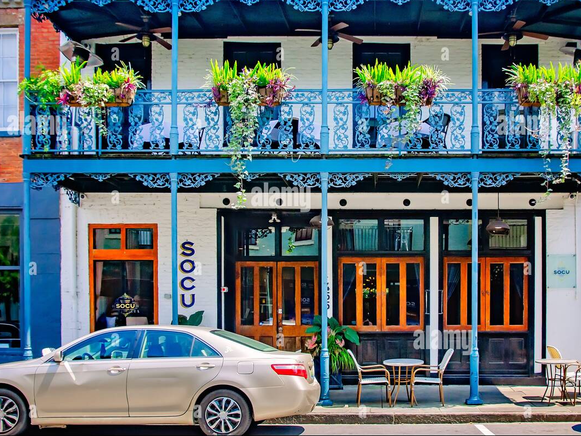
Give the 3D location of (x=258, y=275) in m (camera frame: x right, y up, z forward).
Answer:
(-0.62, -1.12, 12.58)

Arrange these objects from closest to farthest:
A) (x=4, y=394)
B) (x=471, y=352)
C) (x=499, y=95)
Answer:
(x=4, y=394) → (x=471, y=352) → (x=499, y=95)

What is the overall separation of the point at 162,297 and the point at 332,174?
13.7 feet

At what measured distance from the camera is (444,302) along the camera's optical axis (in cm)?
1225

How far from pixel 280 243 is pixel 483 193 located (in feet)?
13.1

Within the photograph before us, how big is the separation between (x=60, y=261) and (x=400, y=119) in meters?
6.80

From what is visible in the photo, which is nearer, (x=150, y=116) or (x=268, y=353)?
(x=268, y=353)

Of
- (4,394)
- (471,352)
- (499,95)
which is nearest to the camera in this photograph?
(4,394)

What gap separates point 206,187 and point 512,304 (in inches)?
243

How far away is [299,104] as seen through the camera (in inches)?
421

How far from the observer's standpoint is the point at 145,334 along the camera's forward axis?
835 centimetres

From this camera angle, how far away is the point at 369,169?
10457 millimetres

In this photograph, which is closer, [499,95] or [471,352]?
[471,352]

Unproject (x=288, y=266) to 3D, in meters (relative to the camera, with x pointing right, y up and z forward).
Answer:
(-0.04, -0.94, 12.56)

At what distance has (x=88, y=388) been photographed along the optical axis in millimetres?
8015

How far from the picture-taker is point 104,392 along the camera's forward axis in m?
7.99

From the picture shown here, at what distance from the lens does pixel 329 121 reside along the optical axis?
12.6 meters

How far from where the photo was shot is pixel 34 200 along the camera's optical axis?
12205mm

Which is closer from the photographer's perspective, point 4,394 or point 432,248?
point 4,394

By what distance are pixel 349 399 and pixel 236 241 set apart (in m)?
3.86

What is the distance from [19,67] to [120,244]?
3937 mm

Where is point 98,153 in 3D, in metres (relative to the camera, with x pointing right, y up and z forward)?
(-3.18, 1.07, 10.66)

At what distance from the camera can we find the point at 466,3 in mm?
10527
